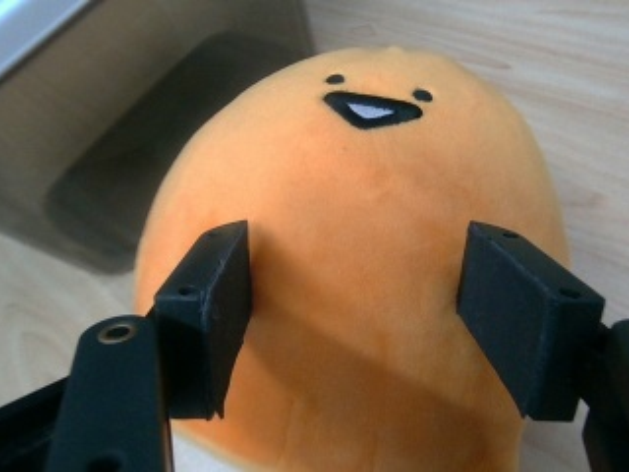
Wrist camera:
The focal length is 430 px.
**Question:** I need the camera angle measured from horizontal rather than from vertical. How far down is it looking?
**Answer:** 55°.

